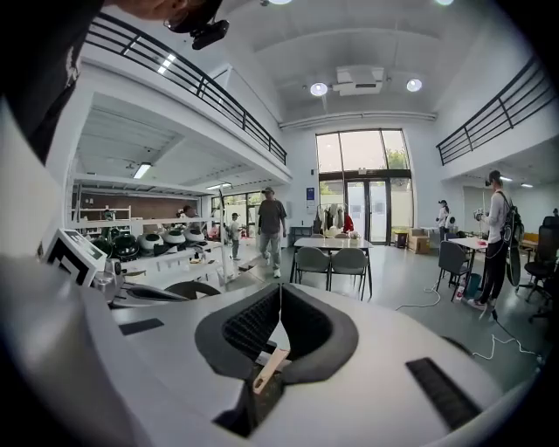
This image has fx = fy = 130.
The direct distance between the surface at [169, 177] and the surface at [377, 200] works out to 7.47 m.
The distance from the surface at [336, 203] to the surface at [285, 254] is 2.48 m.
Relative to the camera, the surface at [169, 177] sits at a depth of 3.70 m.
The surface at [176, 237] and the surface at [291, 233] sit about 3.97 m from each other.
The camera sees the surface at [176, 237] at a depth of 1.49 m.
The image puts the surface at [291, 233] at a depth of 5.02 m.
